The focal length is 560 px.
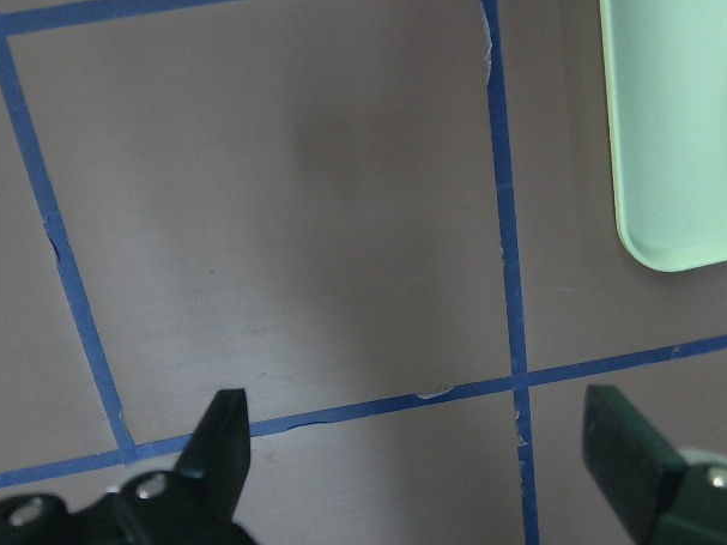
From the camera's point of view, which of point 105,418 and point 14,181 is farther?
point 105,418

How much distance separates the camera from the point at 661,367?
1.145 feet

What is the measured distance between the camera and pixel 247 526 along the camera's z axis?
1.172ft

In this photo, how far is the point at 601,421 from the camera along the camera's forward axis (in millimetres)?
132

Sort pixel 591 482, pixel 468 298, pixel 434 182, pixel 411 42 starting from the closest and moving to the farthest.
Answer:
pixel 411 42
pixel 434 182
pixel 468 298
pixel 591 482

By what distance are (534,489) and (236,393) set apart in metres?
0.292

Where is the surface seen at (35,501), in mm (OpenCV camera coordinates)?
(-56, 39, 96)

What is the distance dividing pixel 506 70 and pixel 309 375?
20.3cm

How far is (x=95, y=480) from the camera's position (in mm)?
341

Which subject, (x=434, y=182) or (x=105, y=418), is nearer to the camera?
(x=434, y=182)

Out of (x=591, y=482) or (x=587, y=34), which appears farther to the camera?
(x=591, y=482)

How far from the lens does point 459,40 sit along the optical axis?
0.286 m

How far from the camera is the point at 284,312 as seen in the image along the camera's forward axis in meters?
0.320

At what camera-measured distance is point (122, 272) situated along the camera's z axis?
30.7 cm

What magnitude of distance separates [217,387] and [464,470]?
163 millimetres

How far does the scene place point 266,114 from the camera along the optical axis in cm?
28.9

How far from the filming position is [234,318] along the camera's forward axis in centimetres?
31.9

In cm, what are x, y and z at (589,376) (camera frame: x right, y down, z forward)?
(14.1, 6.5, 34.7)

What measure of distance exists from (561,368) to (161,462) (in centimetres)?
24.9

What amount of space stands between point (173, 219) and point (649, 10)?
0.275 m

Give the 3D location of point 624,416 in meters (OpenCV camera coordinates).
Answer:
(0.058, 0.032, 0.123)

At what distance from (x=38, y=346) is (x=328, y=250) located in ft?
0.558

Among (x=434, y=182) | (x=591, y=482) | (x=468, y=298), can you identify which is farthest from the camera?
(x=591, y=482)
